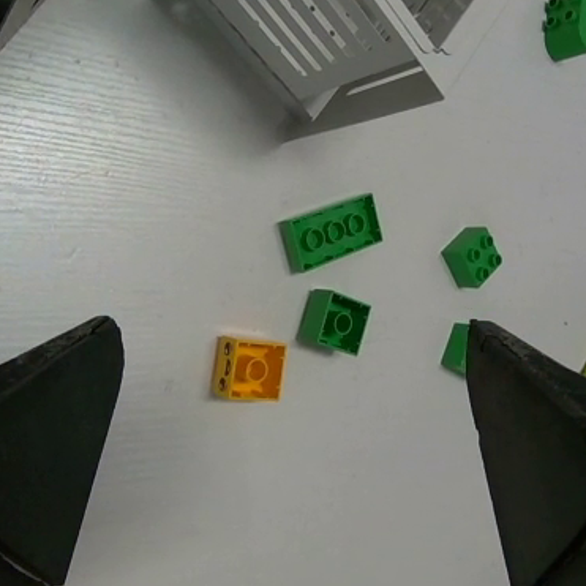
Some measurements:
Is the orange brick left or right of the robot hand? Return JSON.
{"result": "left"}

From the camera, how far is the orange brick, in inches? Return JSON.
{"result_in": 13.5}

